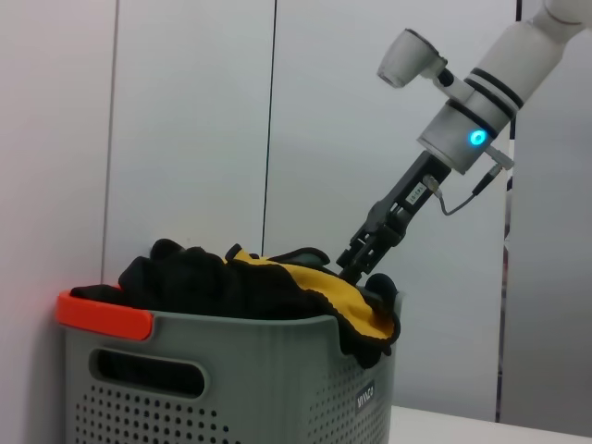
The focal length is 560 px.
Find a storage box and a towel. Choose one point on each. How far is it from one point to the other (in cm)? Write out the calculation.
Storage box: pixel (260, 389), depth ≈ 42.0 cm
Towel: pixel (342, 300), depth ≈ 51.5 cm
Gap in the image plane ≈ 8.8 cm
Depth gap = 51.5 - 42.0 = 9.5 cm
Total distance = sqrt(gap in the image plane^2 + depth gap^2) = sqrt(8.8^2 + 9.5^2) = 12.9 cm
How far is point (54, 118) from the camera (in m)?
0.51
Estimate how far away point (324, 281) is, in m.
0.54
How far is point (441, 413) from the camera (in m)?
0.90
